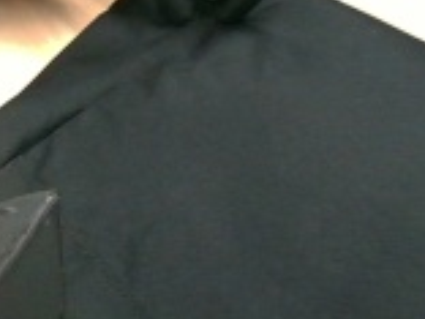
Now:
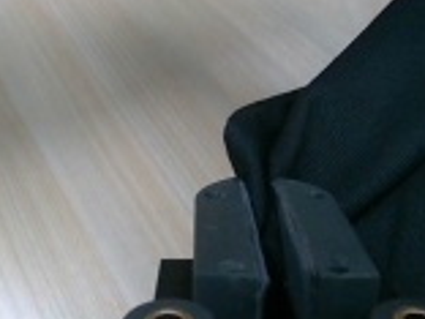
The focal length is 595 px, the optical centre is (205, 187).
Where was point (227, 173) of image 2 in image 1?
out of view
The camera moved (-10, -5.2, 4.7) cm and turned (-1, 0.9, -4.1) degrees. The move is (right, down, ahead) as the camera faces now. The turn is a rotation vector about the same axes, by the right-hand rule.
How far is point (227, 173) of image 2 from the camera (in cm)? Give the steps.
In image 1: out of view, so can't triangulate
Depth by eye ≈ 20.1 cm
